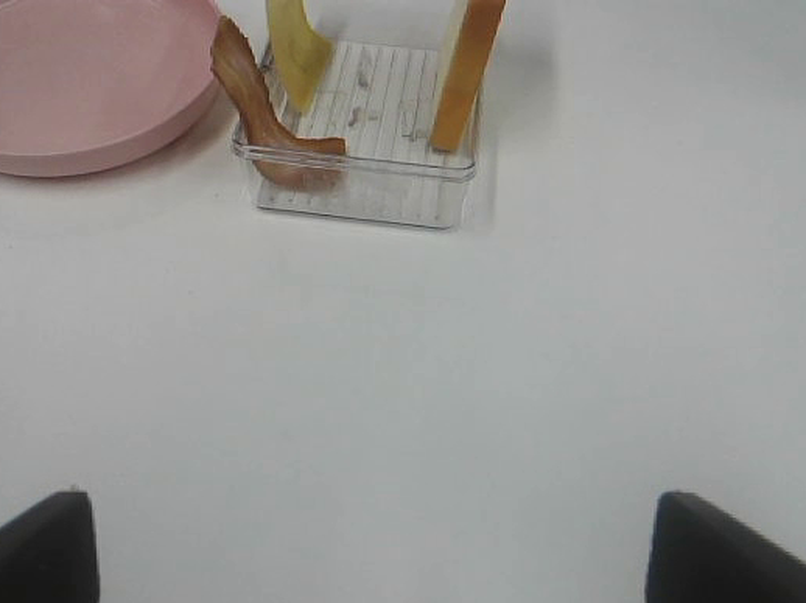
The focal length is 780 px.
Prompt: Relative to my gripper, is the yellow cheese slice at (301, 50) on the left or the right? Tell me briefly.
Response: From what I can see, left.

Prompt: Determine the axial distance between the fingertips and the yellow cheese slice at (301, 50). Tell me briefly.
Response: 42.7 cm ahead.

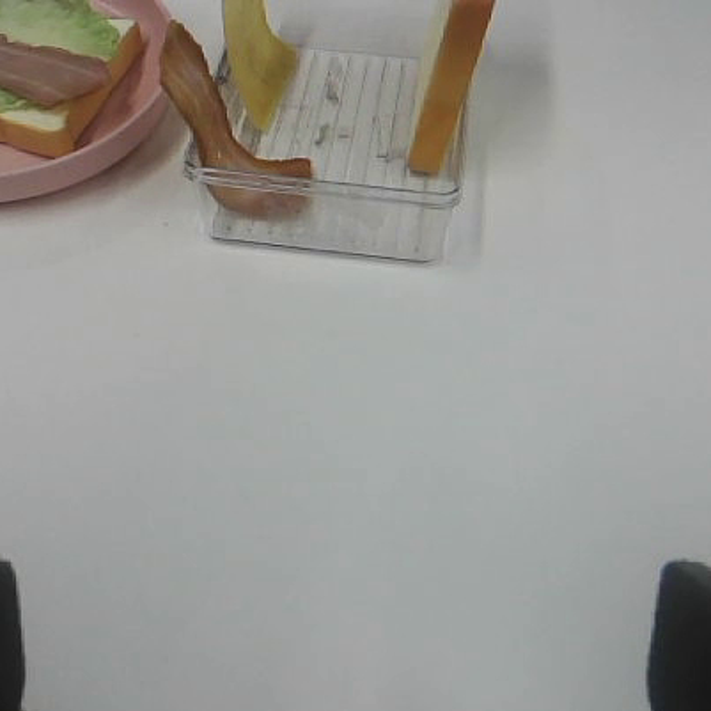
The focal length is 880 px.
Prompt: Relative to my gripper, is the sandwich at (13, 71) on the left or the right? Tell me briefly.
Response: From what I can see, left.

Prompt: Determine the axial distance between the fingertips and the sandwich at (13, 71). Tell me briefly.
Response: 40.2 cm ahead.

